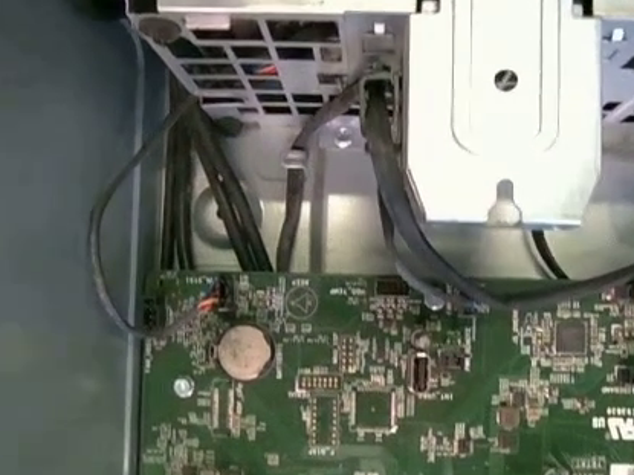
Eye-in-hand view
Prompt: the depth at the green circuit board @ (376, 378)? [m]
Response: It's about 0.225 m away.

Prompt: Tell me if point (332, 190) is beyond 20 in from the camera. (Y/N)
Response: N.

